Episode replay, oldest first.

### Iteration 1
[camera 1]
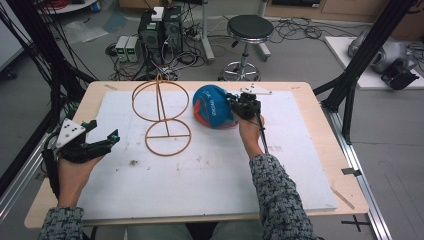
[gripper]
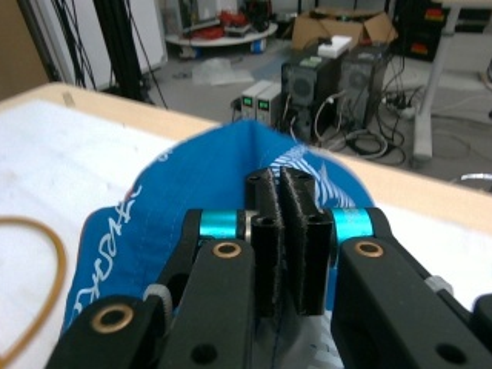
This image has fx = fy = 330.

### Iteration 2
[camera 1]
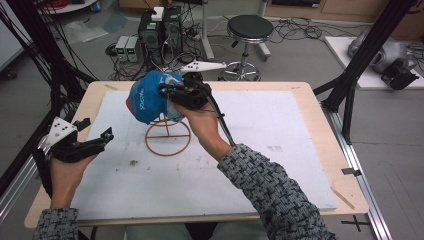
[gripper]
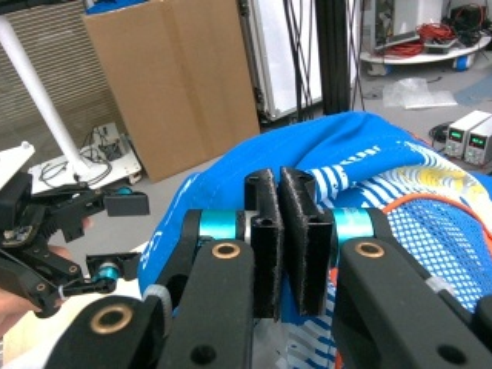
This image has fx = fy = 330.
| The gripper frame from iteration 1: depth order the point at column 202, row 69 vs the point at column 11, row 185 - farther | The point at column 202, row 69 |
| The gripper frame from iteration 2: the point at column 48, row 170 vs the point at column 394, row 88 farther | The point at column 394, row 88 |
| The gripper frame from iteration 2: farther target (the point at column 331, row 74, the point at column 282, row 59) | The point at column 282, row 59 |
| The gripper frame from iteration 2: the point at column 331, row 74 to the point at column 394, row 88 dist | 1.31 m |
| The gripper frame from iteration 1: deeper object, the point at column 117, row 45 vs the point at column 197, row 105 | The point at column 197, row 105 |
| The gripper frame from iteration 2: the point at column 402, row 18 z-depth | 2.54 m |
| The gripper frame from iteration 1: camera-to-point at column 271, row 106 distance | 1.63 m |
